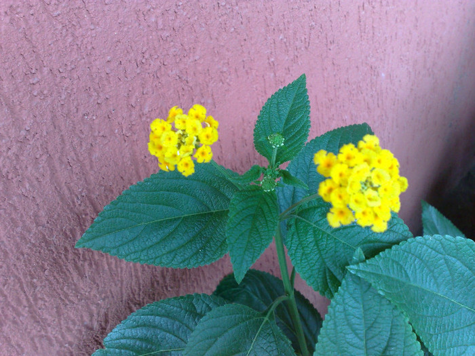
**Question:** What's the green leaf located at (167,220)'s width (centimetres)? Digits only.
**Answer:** 3.9

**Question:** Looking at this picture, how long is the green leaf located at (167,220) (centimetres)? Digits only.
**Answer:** 7.0

